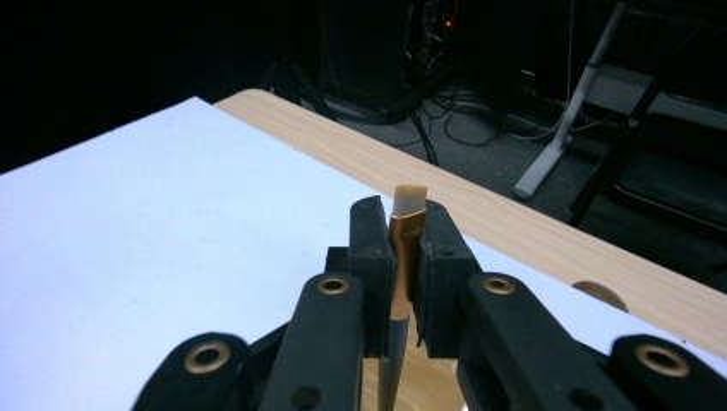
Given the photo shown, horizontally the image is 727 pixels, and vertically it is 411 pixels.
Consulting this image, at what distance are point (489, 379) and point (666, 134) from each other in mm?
1096

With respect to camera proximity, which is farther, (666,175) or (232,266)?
(666,175)

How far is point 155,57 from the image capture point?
3.397 ft

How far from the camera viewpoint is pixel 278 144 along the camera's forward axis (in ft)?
1.467

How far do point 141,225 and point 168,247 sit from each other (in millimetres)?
44

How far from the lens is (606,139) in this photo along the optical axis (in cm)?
156.3

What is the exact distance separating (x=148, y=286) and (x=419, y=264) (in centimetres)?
28.4

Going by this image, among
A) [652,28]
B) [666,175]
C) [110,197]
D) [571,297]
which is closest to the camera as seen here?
[571,297]

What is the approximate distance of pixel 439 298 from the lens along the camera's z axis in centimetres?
7.8

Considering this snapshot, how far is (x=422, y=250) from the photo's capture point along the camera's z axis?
84mm

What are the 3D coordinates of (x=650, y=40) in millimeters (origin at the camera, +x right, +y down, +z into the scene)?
(926, -533, 1184)

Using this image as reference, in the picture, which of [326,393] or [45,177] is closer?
[326,393]

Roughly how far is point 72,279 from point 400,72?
4.707 feet

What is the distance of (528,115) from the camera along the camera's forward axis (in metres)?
1.763

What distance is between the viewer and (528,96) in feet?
6.160

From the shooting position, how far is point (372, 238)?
86 millimetres

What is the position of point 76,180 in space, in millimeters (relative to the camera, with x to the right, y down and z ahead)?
(-299, -27, 387)

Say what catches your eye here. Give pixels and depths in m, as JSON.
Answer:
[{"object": "small brush", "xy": [403, 249], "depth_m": 0.090}]
